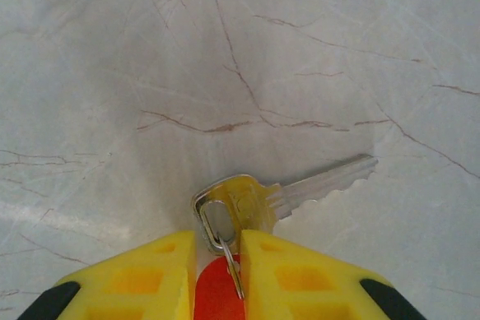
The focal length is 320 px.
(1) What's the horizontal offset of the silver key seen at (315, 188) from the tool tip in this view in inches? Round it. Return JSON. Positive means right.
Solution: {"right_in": 1}
